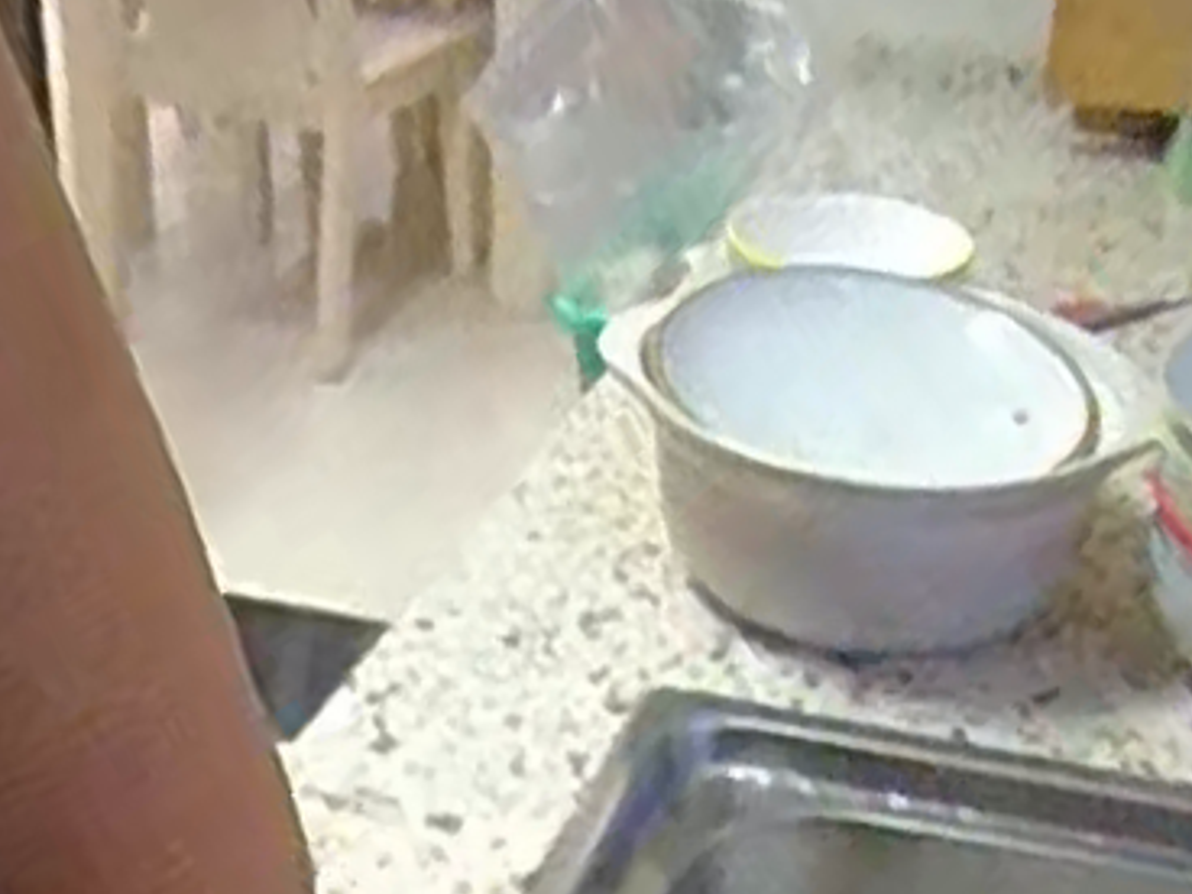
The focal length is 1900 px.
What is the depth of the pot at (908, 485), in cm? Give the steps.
Edge pixels: (652, 443), (1155, 443)
True span ≈ 22.1 cm
Apparent span = 1155 - 652 = 503 px
Depth = focal length * true span / apparent span = 1900 * 22.1 / 503 = 83.5 cm
